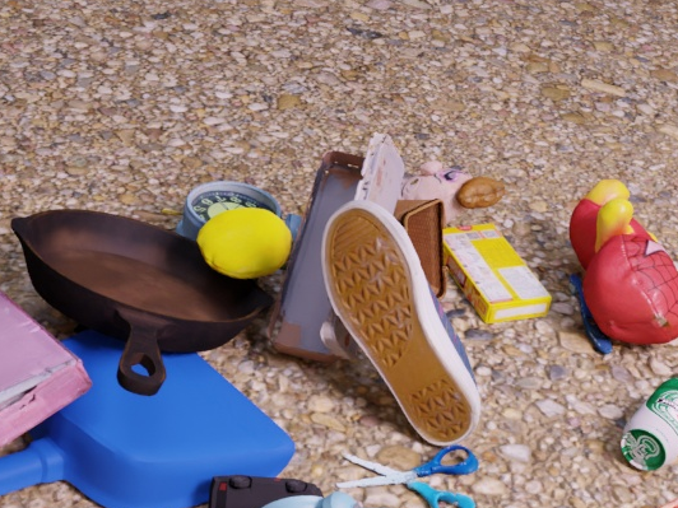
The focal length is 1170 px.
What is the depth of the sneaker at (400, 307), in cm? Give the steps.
Edges: (340, 208), (452, 443)
Real span across the line of sight: about 23.5 cm
Span in pixels = sqrt((452 - 340)^2 + (443 - 208)^2) = 260 px
Depth = focal length * real span / span in pixels = 1170 * 23.5 / 260 = 105.8 cm
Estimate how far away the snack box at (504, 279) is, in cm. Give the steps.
Edges: (451, 226), (525, 319)
Real span across the line of sight: about 12.9 cm
Span in pixels = sqrt((525 - 451)^2 + (319 - 226)^2) = 119 px
Depth = focal length * real span / span in pixels = 1170 * 12.9 / 119 = 126.8 cm
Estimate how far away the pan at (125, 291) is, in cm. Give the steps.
Edges: (13, 218), (163, 383)
Real span across the line of sight: about 19.8 cm
Span in pixels = sqrt((163 - 13)^2 + (383 - 218)^2) = 223 px
Depth = focal length * real span / span in pixels = 1170 * 19.8 / 223 = 103.9 cm
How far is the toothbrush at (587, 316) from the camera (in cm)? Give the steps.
Edges: (569, 275), (606, 354)
Real span across the line of sight: about 9.2 cm
Span in pixels = sqrt((606 - 569)^2 + (354 - 275)^2) = 87 px
Depth = focal length * real span / span in pixels = 1170 * 9.2 / 87 = 123.7 cm
